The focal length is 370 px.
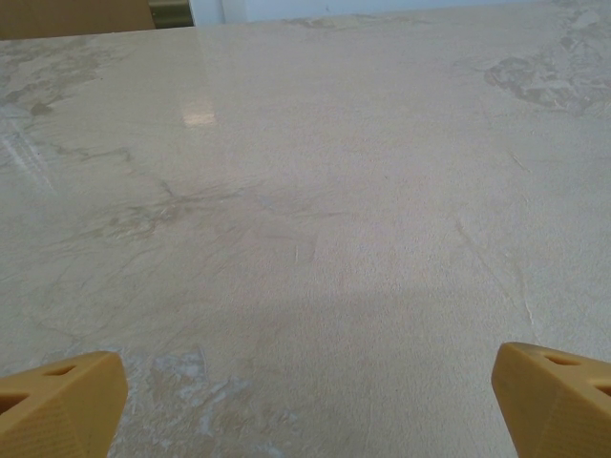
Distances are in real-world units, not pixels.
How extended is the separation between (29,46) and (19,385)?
40.9 centimetres

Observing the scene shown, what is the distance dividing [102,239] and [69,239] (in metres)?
0.019

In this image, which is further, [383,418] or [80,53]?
[80,53]

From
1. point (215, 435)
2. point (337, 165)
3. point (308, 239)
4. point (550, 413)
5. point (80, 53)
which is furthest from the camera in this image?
point (80, 53)

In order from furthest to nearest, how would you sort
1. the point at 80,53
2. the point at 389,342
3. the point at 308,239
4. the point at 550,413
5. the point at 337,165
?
1. the point at 80,53
2. the point at 337,165
3. the point at 308,239
4. the point at 389,342
5. the point at 550,413

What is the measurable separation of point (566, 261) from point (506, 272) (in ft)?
0.111

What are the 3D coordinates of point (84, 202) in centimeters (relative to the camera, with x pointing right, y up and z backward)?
(-13.3, 1.5, -22.6)

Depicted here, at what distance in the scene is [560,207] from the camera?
0.708 ft

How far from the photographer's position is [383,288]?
18.5 cm

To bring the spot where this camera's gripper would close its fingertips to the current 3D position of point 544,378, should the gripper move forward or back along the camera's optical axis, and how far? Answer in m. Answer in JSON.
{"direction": "back", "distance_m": 0.023}

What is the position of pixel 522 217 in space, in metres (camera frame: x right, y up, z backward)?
(0.127, 0.005, -0.212)

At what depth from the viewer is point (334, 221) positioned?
21.3cm

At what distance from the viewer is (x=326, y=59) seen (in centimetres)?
33.0

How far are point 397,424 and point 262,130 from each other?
20.2 cm

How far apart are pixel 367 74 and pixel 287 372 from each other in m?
0.251

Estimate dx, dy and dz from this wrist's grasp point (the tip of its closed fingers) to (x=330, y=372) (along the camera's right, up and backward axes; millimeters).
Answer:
(12, -29, -66)

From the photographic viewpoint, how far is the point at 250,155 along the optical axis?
0.250 meters

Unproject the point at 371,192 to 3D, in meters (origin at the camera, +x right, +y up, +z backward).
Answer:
(0.043, 0.021, -0.226)

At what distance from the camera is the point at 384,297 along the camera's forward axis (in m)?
0.182

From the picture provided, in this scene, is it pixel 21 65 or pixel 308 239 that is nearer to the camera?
pixel 308 239

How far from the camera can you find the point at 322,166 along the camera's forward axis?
0.792ft

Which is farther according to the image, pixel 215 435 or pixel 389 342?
pixel 389 342

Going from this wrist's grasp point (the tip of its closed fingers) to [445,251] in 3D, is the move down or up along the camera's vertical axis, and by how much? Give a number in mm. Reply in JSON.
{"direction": "up", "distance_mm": 21}

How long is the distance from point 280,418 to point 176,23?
46.3 centimetres

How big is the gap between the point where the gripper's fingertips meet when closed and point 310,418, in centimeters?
7.0

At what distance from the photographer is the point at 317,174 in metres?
0.237

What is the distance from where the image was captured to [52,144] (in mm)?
262
